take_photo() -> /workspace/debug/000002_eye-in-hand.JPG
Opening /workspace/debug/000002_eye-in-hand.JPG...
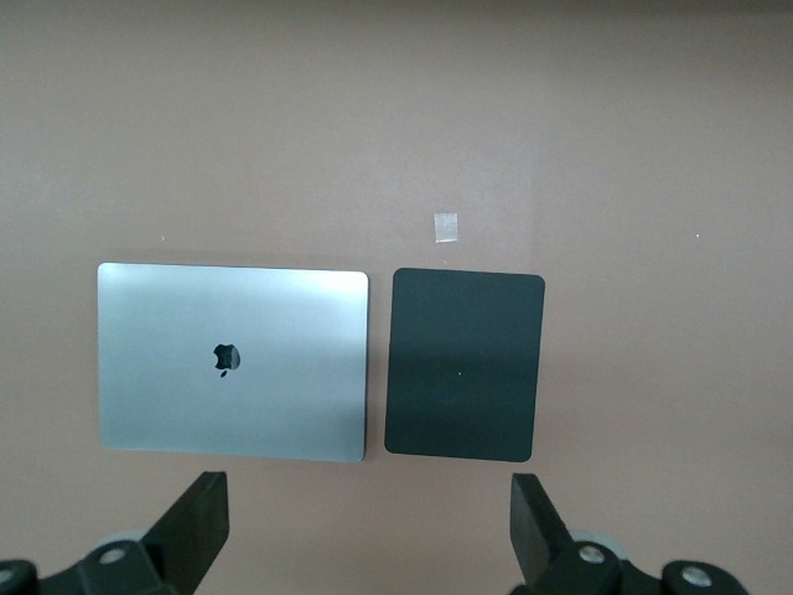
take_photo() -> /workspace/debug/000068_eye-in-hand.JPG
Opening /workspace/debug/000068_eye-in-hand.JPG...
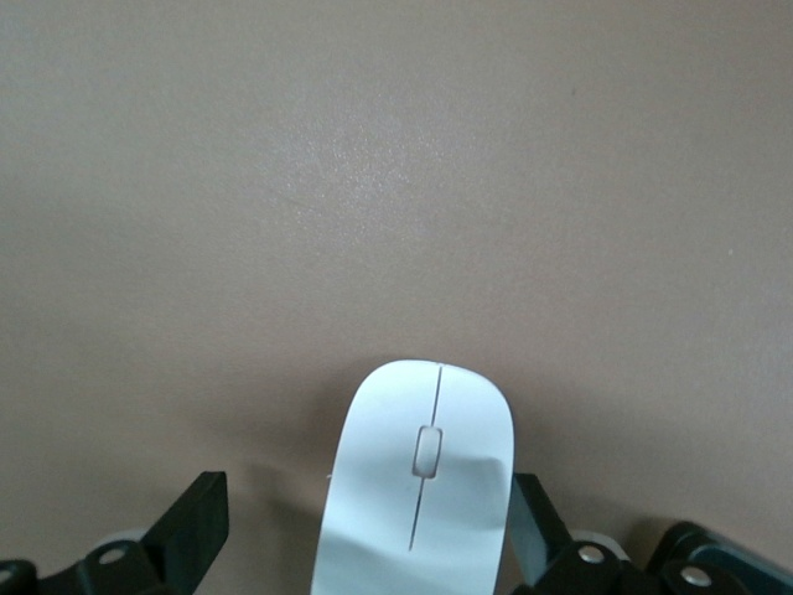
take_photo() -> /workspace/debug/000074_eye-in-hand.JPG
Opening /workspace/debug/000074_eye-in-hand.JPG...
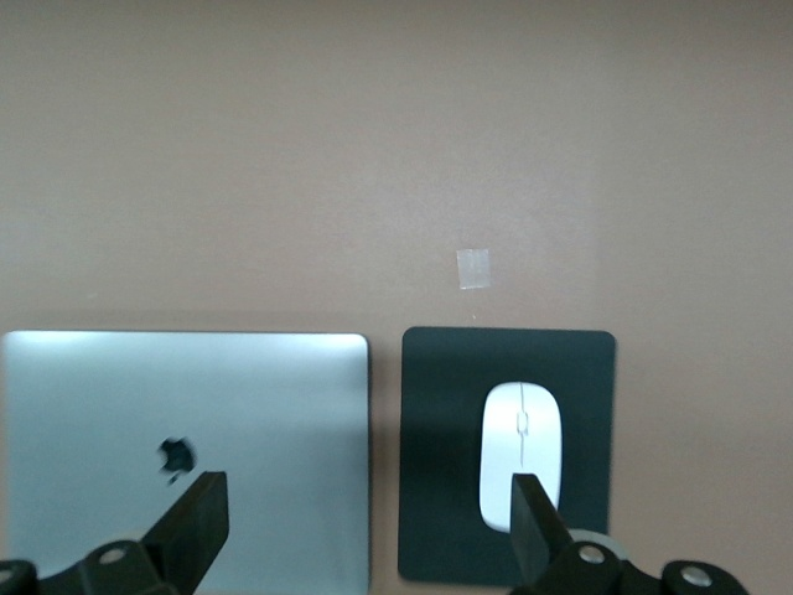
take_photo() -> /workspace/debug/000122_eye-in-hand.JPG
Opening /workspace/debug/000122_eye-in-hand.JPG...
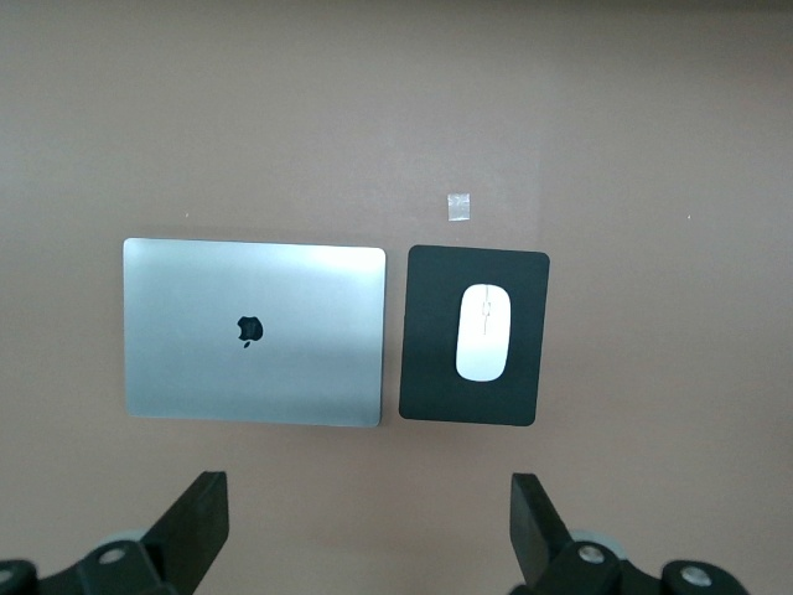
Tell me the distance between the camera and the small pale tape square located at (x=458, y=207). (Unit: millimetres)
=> Measured from the camera, the small pale tape square located at (x=458, y=207) is 550 millimeters away.
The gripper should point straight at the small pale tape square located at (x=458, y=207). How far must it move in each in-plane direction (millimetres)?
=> Lining the jaws up with the small pale tape square located at (x=458, y=207) requires a translation of 77 millimeters to the right and 137 millimeters up.
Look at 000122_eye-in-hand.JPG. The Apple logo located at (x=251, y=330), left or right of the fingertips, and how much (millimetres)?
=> Compared with the fingertips, the Apple logo located at (x=251, y=330) sits off to the side by 164 millimeters to the left.
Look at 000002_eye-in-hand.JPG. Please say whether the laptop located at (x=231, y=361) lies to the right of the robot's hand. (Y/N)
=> N
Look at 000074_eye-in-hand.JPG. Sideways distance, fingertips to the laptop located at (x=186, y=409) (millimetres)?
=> The left-right offset of the laptop located at (x=186, y=409) with respect to the end effector is 161 millimeters to the left.
